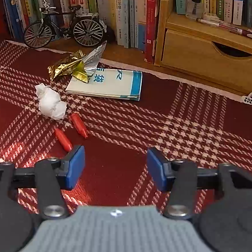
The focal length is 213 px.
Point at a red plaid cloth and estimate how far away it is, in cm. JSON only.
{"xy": [204, 122], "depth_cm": 29.4}
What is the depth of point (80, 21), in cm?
40.1
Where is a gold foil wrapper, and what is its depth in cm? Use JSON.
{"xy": [73, 67], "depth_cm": 35.9}
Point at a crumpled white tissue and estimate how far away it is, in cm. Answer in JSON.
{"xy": [50, 102], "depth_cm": 29.3}
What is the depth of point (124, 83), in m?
0.348
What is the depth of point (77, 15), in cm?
39.5
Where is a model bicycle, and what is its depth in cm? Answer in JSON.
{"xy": [65, 26], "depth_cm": 44.2}
